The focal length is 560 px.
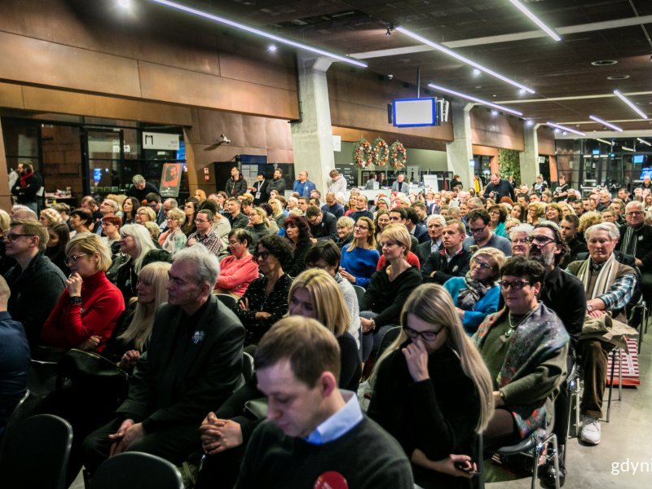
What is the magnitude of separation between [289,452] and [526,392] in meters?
1.47

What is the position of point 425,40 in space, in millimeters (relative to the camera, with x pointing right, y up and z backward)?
(1734, 3573, -9741)

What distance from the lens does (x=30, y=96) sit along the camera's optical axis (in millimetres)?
10158

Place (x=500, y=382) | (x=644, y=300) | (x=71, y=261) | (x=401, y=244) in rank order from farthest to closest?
(x=644, y=300) > (x=401, y=244) > (x=71, y=261) > (x=500, y=382)

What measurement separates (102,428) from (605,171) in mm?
31845

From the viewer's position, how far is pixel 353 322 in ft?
11.0

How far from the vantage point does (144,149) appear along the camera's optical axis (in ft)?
40.9

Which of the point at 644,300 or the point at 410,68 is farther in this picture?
the point at 410,68

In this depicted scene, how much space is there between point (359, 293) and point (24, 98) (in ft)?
27.8

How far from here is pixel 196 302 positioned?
2684 mm

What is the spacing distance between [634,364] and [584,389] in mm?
1216

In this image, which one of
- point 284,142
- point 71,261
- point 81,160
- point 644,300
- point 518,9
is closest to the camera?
point 71,261

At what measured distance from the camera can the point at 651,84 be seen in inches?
571

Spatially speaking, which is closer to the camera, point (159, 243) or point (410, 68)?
point (159, 243)

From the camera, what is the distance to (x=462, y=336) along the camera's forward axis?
6.88ft

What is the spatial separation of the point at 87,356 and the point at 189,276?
2.45 feet

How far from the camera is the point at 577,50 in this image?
10718mm

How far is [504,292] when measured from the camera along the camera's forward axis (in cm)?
273

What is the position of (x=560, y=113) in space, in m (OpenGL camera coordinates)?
(9.09, 5.08, -21.47)

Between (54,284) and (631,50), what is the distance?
11018mm

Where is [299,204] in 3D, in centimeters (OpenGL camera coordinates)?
(-43, 64, -913)

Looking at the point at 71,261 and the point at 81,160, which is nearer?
the point at 71,261

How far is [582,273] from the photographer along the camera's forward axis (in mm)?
4481
